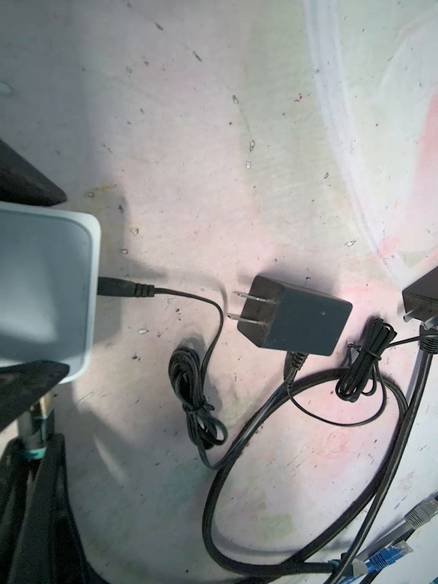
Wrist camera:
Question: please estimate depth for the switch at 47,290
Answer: 3.3 inches

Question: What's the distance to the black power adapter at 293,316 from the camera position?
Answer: 5.2 inches

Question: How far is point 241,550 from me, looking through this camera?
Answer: 8.8 inches

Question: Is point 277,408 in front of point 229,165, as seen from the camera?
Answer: Nope

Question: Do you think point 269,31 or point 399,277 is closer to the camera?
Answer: Point 269,31

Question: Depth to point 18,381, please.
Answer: 2.7 inches

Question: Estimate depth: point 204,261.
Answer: 5.2 inches

